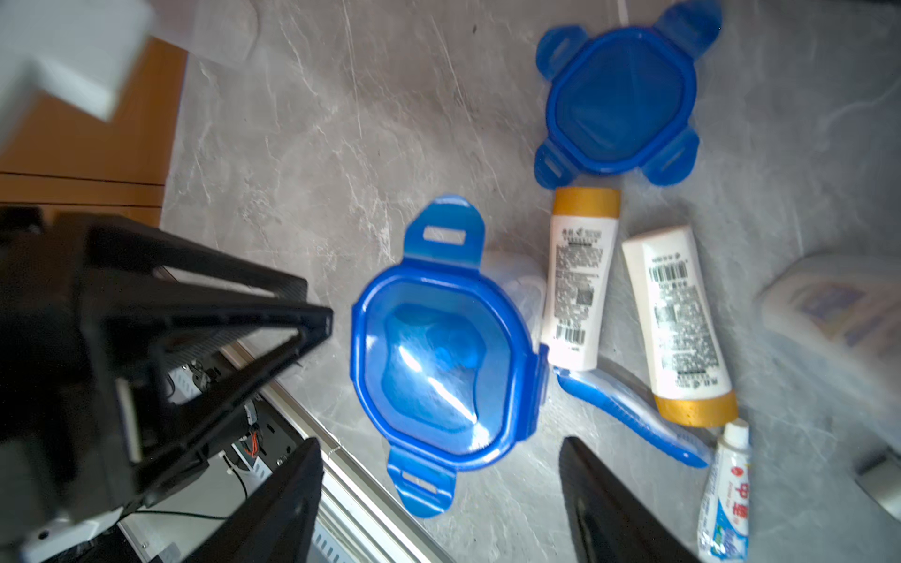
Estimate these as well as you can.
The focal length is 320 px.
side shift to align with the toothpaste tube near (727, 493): 7.3 inches to the right
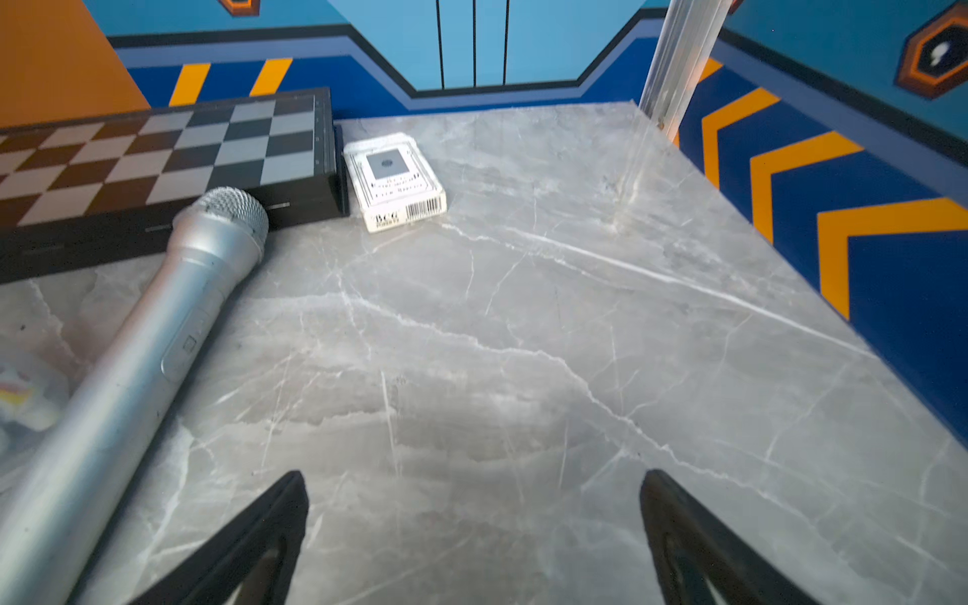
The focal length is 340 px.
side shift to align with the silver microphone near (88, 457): 5.9 inches to the left
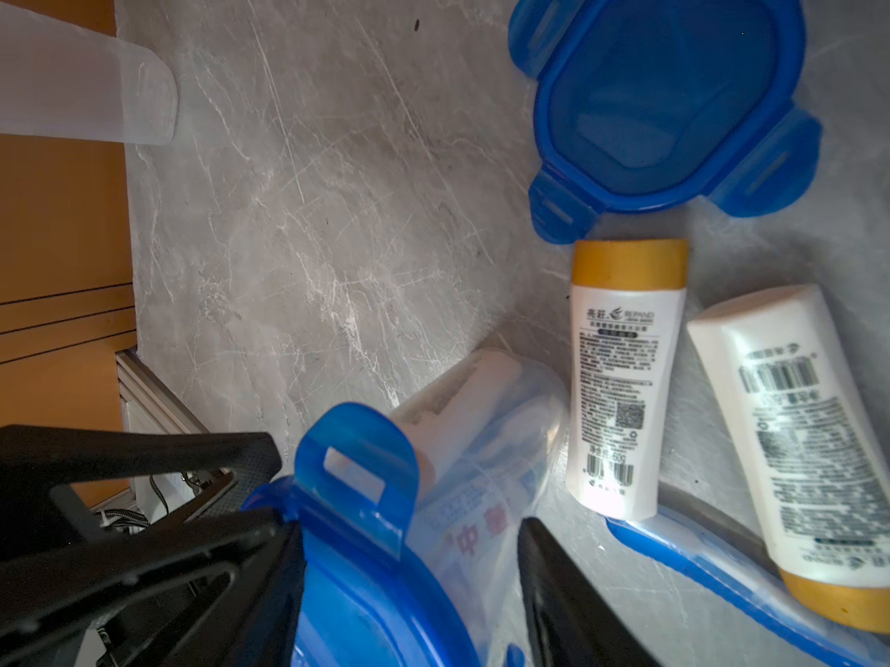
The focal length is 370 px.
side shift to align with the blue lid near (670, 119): 3.8 inches to the right
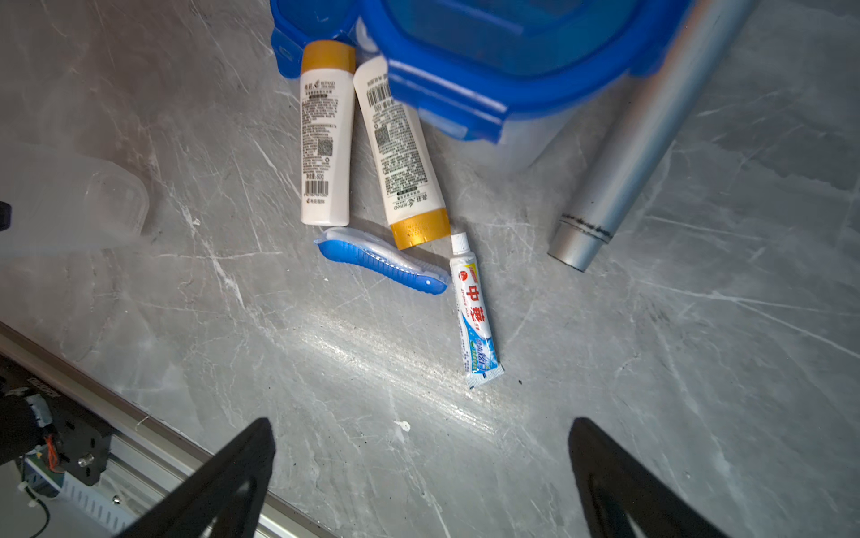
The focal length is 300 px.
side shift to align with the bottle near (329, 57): 2.6 inches to the left
